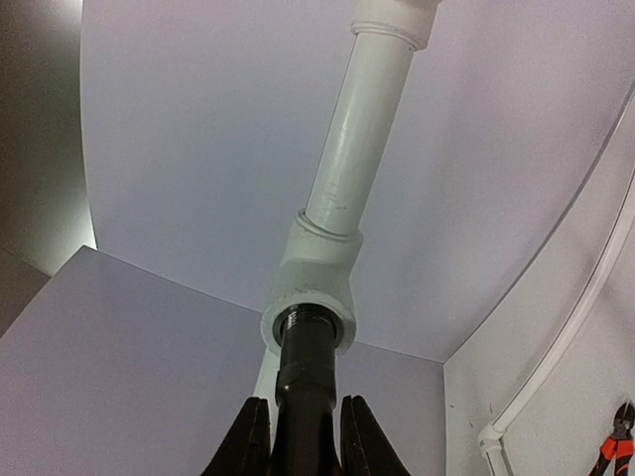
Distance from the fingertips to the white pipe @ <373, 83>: 12 centimeters.
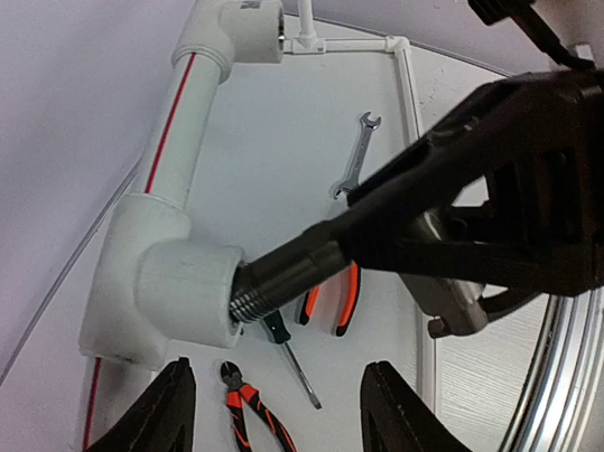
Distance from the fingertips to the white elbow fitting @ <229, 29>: 18 centimeters.
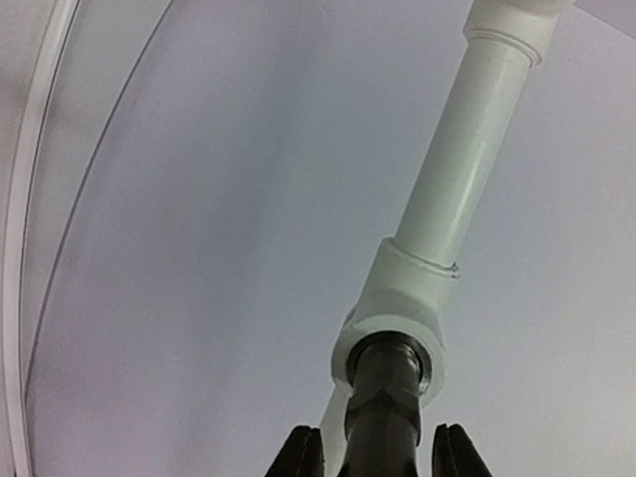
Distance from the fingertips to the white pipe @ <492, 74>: 13 centimeters.
